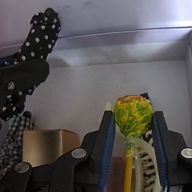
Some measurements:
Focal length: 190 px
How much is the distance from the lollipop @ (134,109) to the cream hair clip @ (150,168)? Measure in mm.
49 millimeters
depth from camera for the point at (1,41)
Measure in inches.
7.7 inches
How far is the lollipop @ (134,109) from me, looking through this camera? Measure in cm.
11.4 centimeters
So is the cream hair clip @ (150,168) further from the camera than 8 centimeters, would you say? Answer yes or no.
Yes
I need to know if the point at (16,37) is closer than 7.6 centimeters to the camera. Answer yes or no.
No
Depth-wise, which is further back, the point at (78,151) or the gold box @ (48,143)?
The gold box @ (48,143)
